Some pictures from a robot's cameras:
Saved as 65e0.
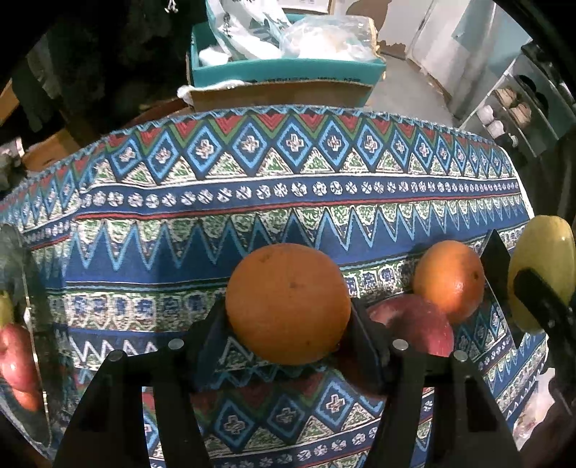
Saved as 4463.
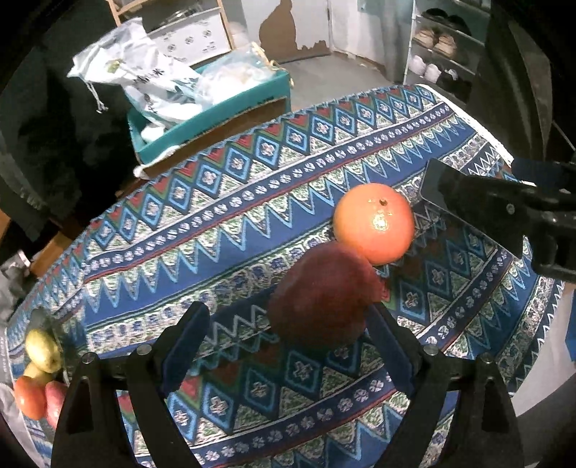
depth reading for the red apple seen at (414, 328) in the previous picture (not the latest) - 9.6 centimetres.
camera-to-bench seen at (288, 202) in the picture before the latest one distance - 16.6 centimetres.
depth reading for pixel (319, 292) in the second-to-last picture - 9.1 centimetres.
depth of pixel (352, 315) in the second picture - 11.4 centimetres.
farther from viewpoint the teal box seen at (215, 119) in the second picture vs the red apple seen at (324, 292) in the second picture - The teal box.
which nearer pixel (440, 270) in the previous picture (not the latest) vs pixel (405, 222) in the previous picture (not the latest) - Pixel (440, 270) in the previous picture (not the latest).
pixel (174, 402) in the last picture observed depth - 12.3 centimetres.
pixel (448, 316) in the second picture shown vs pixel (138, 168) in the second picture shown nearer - Pixel (448, 316) in the second picture shown.
